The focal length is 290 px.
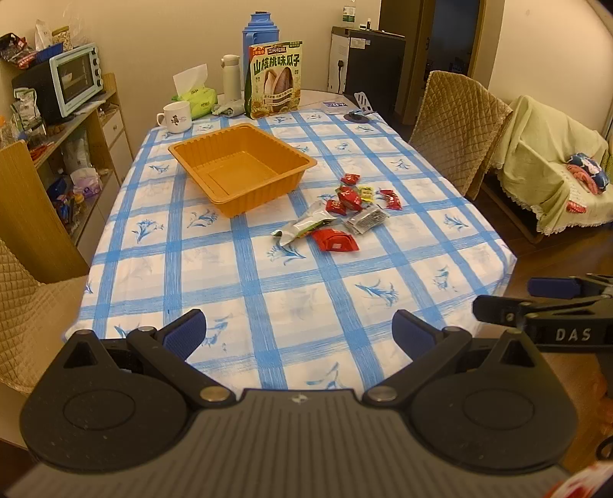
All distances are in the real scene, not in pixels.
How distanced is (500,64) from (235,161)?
2153 mm

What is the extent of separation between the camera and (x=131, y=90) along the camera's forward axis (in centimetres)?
122.5

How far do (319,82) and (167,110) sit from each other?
1.040 meters

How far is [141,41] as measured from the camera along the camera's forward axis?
3.425ft

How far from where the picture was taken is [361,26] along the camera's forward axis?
1067 millimetres

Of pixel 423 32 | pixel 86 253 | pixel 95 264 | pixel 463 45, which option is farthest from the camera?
pixel 463 45

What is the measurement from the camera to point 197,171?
608 mm

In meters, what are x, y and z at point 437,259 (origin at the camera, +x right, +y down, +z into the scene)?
(0.237, 0.030, 0.449)

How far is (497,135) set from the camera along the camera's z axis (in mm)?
814

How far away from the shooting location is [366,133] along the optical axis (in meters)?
0.793

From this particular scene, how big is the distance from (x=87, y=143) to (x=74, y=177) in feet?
0.686

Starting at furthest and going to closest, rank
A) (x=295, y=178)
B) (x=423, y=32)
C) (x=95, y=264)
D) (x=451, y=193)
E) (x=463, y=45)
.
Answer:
1. (x=463, y=45)
2. (x=423, y=32)
3. (x=451, y=193)
4. (x=295, y=178)
5. (x=95, y=264)

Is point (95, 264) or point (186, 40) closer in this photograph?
point (95, 264)

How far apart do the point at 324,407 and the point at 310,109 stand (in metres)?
0.996

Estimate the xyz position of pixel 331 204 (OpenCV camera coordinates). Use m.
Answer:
(0.059, -0.069, 0.518)

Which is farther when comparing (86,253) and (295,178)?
(86,253)

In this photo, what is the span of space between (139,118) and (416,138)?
4.895 feet

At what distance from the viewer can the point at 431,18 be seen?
6.559ft

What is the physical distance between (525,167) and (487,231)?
5.475 ft

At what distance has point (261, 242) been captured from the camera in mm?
461

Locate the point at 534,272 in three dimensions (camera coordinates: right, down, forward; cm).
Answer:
(151.3, 19.8, 136.8)

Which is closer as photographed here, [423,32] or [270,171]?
[270,171]

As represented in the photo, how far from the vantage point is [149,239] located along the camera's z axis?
1.490 feet
